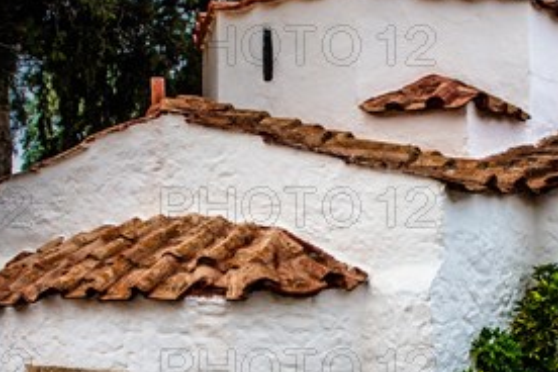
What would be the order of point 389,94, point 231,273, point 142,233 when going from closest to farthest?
point 231,273, point 142,233, point 389,94

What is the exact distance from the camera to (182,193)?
6431 millimetres

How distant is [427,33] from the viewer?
7.60 metres

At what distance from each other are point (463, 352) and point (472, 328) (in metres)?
0.20

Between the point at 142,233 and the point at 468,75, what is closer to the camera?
the point at 142,233

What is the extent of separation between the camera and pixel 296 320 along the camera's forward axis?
5.15 m

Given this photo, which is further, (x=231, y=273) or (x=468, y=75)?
(x=468, y=75)

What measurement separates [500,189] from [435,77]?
2.19 m

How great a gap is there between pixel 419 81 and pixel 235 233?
8.58 ft

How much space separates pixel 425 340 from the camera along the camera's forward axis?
4.96 meters

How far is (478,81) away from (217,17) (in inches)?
119

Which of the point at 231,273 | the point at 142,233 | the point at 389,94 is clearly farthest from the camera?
the point at 389,94

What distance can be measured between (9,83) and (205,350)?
8954mm

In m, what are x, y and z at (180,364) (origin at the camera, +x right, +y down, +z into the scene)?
(-0.62, 1.14, 5.06)

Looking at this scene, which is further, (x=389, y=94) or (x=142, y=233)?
(x=389, y=94)

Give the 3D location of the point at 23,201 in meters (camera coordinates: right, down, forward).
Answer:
(-2.29, 0.15, 7.46)

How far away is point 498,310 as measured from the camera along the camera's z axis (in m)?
5.64

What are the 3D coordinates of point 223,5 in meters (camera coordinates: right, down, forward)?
(-0.57, -1.91, 8.82)

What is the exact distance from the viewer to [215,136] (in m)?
6.27

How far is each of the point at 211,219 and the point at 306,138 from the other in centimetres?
101

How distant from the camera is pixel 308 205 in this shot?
577 cm

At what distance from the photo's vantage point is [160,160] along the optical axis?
21.4ft

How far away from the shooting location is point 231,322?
5.04 m
